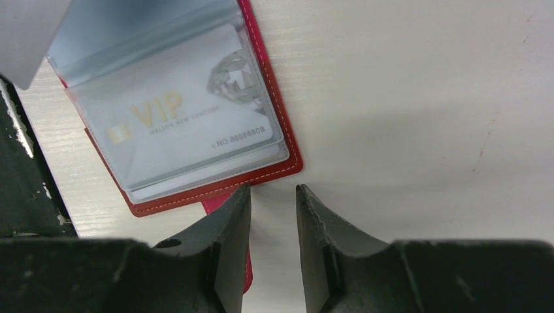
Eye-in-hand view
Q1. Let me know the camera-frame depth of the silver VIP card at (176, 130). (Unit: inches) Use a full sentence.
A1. From the look of it, the silver VIP card at (176, 130) is 5.5 inches from the camera.

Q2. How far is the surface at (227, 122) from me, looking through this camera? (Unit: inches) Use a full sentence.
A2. Looking through the camera, the surface at (227, 122) is about 5.3 inches away.

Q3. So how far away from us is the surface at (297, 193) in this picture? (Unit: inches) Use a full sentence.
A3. Seen from the camera, the surface at (297, 193) lies at a depth of 5.9 inches.

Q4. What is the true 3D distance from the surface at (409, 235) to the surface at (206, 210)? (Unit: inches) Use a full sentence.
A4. The distance from the surface at (409, 235) to the surface at (206, 210) is 4.5 inches.

